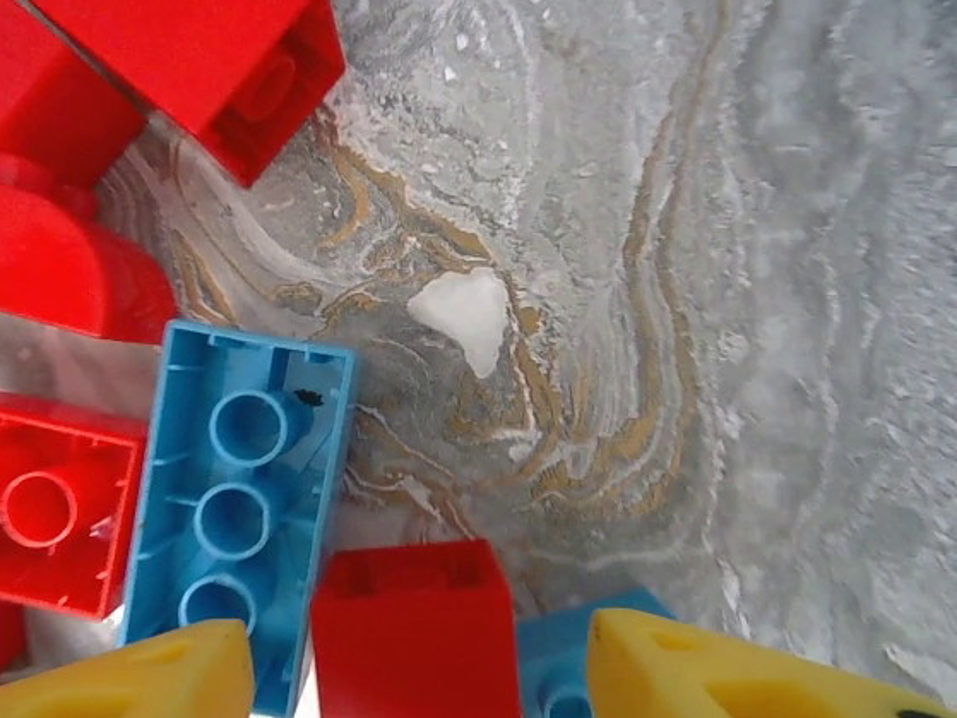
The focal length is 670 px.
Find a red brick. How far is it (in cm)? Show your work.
Location: (418, 674)
Edges: (319, 683), (515, 669)
Apparent span = sqrt((515 - 319)**2 + (683 - 669)**2) = 196 px
Physical span ~ 3.1 cm
Depth = focal length * physical span / apparent span = 670 * 3.1 / 196 = 10.6 cm
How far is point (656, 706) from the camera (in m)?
0.069
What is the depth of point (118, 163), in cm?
13.3
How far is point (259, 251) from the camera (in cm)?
13.3
